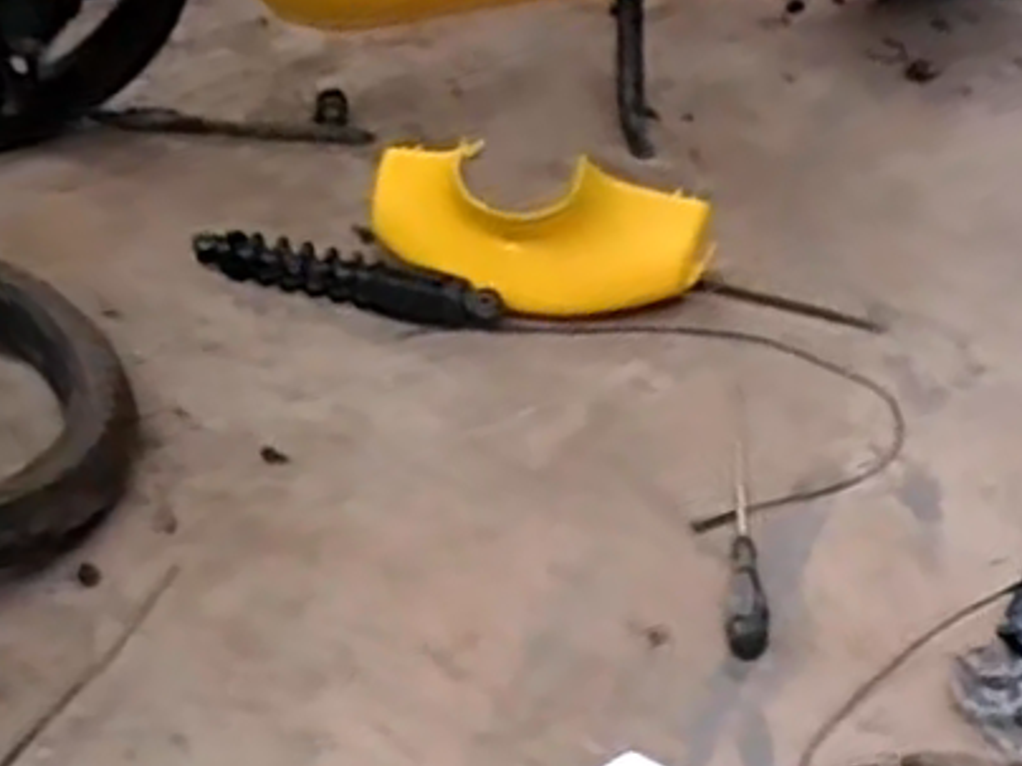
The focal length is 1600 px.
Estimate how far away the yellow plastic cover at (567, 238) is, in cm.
136.1
